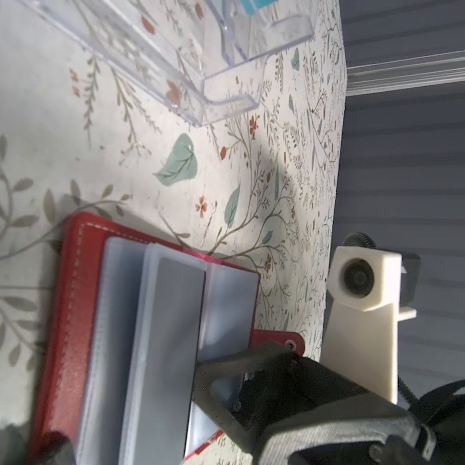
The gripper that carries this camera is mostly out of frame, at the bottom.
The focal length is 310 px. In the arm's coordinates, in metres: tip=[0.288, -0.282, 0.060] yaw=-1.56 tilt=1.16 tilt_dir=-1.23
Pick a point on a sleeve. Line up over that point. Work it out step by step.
Sleeve: pixel (151, 364)
Where the gripper would land: (130, 425)
Gap right in the picture ≈ 0.012 m
Gap up in the picture ≈ 0.016 m
Picture right, in the arm's axes = (cos(yaw), sin(yaw)) = (cos(-1.56), sin(-1.56)) = (0.011, -1.000)
Picture up, in the arm's axes = (-sin(yaw), cos(yaw)) = (1.000, 0.011)
Move = gap right · picture right + gap up · picture up = 0.012 · (0.011, -1.000) + 0.016 · (1.000, 0.011) = (0.016, -0.012) m
Target = tip + move = (0.288, -0.282) + (0.016, -0.012) = (0.304, -0.294) m
Distance to move = √(0.016² + (-0.012)²) = 0.02000 m
Lined up to begin with (within 0.02 m)? 0.02000 ≥ 0.02, so no
